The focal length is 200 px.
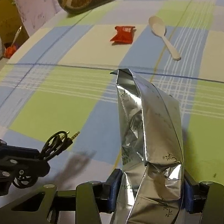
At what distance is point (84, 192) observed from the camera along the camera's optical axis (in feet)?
0.289

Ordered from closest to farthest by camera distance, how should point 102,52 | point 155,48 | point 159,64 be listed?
point 159,64, point 155,48, point 102,52

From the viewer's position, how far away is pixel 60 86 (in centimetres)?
38.3

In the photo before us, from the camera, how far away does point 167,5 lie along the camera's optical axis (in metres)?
0.526

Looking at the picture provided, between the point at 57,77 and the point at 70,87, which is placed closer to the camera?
the point at 70,87

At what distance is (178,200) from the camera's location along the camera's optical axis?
0.095 m

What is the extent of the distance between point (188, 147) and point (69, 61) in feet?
1.007

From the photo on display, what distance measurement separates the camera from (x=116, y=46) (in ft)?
1.397

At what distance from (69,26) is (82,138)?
1.311ft

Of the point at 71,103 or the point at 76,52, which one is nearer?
the point at 71,103

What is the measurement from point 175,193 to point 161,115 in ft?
0.152

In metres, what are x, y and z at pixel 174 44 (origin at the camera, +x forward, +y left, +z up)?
(0.390, -0.122, 0.139)

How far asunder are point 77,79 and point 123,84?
256 mm

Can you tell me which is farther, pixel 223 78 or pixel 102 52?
pixel 102 52

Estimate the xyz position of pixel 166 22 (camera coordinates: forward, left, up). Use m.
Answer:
(0.454, -0.123, 0.216)

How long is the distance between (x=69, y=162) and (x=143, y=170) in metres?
0.184

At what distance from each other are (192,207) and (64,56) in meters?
0.427

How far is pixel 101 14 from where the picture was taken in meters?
0.564

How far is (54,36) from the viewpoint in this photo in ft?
1.771

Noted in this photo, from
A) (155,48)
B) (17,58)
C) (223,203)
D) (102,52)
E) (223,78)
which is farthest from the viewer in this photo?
(17,58)

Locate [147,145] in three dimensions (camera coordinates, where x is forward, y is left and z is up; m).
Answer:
(0.108, -0.019, -0.018)

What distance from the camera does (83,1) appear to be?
58.1 cm

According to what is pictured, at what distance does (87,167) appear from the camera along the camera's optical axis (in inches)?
10.12
